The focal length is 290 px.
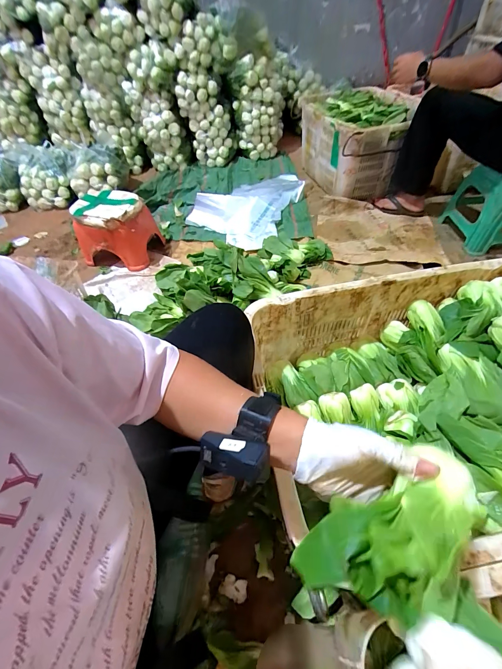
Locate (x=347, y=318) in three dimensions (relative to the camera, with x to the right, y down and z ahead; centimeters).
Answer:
(23.0, -3.9, 69.7)

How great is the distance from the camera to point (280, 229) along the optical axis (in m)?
1.42

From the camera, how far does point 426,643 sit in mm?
145

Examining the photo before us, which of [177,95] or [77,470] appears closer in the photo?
[77,470]

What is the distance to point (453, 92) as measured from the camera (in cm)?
99.4

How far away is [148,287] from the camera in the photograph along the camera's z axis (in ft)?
3.92

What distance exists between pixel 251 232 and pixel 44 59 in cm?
145.9

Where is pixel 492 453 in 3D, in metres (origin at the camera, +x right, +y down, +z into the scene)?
(0.375, 0.185, 0.456)

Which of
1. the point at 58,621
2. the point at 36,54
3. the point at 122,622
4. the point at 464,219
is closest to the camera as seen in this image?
the point at 58,621

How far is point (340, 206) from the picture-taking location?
1.44 metres

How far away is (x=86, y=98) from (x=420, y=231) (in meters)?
1.92

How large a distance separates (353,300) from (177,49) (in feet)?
6.06

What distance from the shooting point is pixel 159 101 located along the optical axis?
5.426ft

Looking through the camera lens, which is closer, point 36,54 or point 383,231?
point 383,231

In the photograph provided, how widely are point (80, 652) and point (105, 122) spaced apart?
2.19 metres

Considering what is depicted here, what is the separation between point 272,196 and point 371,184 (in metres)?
0.49

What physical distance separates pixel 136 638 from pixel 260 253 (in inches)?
47.89

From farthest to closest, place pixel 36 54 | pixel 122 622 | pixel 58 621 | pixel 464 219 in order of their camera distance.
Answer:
pixel 36 54, pixel 464 219, pixel 122 622, pixel 58 621

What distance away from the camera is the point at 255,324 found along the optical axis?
0.62 meters

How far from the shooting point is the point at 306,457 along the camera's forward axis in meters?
0.27

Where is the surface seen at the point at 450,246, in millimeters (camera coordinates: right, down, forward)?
(850, -375, 1247)

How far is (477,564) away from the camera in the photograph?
319mm

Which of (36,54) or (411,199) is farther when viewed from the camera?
(36,54)
